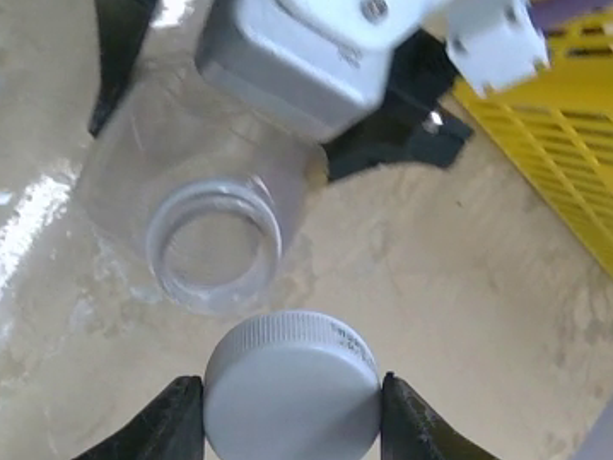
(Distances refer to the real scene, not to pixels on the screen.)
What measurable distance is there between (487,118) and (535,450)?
349mm

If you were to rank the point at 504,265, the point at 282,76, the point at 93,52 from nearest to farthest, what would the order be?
the point at 282,76 < the point at 93,52 < the point at 504,265

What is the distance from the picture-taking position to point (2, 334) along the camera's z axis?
397 mm

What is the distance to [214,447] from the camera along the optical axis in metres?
0.141

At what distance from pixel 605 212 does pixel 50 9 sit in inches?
15.32

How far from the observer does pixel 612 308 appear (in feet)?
2.145

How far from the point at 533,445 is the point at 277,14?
602mm

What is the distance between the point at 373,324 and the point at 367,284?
0.110 feet

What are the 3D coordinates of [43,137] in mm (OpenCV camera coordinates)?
(-150, -52, 389)

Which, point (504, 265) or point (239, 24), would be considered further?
point (504, 265)

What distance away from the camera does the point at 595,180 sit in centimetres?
45.5

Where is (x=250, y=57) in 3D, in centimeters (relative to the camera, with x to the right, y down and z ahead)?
(-1.3, -3.8, 15.6)

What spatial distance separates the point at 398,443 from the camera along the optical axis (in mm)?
116

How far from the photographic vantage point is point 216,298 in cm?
20.9

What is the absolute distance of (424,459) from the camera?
0.094 metres

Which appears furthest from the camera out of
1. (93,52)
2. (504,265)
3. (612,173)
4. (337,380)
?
(504,265)

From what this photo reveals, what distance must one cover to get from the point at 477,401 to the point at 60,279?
1.244 ft

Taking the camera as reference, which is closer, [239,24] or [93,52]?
[239,24]

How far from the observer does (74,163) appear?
39.9cm

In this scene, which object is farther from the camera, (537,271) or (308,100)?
(537,271)

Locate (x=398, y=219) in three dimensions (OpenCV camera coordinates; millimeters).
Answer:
(70, -7, 515)

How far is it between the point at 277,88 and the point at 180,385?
0.073m

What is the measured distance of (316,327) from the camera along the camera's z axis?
0.138 metres
